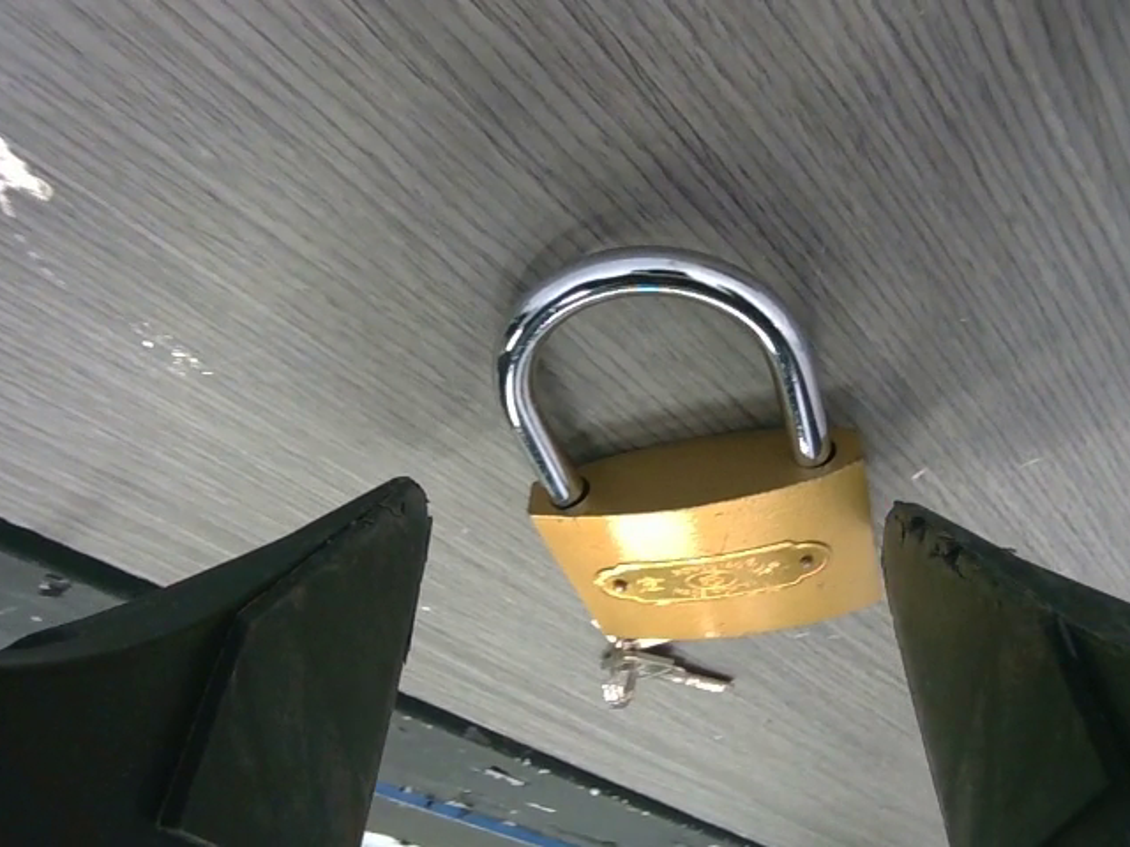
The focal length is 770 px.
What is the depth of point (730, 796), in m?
0.302
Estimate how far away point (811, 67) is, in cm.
10.2
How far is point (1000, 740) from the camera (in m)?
0.100
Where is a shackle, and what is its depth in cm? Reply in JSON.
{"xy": [664, 272], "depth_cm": 11.9}
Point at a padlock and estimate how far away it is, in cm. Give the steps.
Position in the image: (707, 533)
Opposite edges: (539, 479), (822, 409)
Apparent size = √((822 - 539)² + (479 - 409)²) = 292 px
Physical size ≈ 5.5 cm
Depth = focal length · physical size / apparent size = 770 · 5.5 / 292 = 14.5 cm
